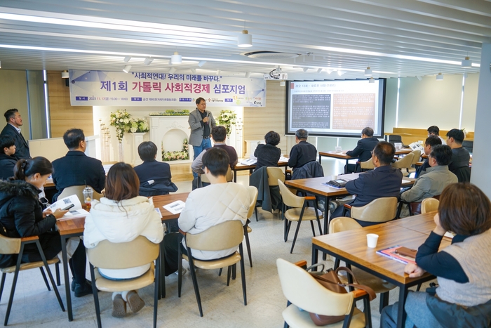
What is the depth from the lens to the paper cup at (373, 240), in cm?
238.5
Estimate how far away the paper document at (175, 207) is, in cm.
334.6
